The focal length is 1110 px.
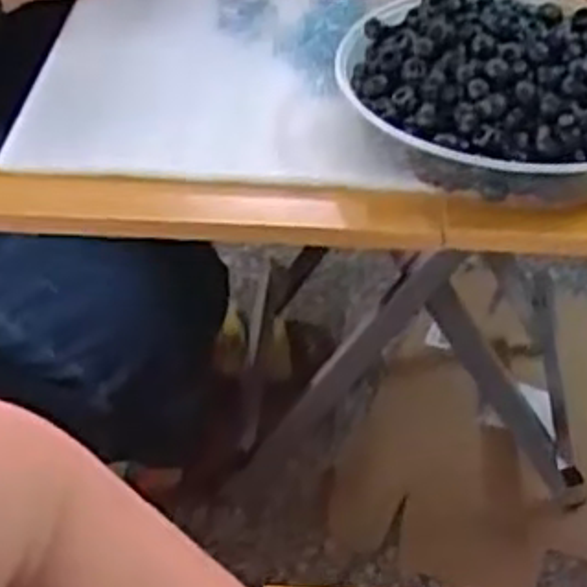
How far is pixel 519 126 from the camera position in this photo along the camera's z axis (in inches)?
26.86

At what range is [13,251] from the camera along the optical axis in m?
0.858

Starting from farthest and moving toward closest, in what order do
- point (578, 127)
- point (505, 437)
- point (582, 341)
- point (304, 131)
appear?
point (582, 341) > point (505, 437) > point (304, 131) > point (578, 127)

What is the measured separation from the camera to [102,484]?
38.0cm

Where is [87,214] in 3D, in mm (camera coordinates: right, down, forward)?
(-130, -50, 701)

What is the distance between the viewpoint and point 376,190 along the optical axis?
2.322 ft

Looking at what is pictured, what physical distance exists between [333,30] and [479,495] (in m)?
0.552

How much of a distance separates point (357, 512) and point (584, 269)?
497 mm

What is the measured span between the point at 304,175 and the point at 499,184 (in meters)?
0.129

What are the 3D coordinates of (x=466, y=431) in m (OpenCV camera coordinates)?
(0.185, 0.147, 1.189)

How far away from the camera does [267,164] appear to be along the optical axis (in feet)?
2.404

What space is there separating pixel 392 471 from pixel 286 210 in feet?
1.777

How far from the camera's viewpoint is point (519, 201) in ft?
2.268

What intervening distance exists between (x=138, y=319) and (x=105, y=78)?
0.609ft

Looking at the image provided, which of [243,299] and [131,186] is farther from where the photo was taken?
[243,299]

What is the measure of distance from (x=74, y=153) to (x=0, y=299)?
131 mm

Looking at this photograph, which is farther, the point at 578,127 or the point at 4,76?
the point at 4,76

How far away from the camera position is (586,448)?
1.185 m

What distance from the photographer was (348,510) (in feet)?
3.825

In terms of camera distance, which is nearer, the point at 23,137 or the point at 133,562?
the point at 133,562

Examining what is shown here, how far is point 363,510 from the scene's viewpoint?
1.164 metres

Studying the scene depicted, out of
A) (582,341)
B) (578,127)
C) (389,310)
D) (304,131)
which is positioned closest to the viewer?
(578,127)

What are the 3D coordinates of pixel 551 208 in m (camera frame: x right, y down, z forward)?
(0.162, -0.053, 0.692)
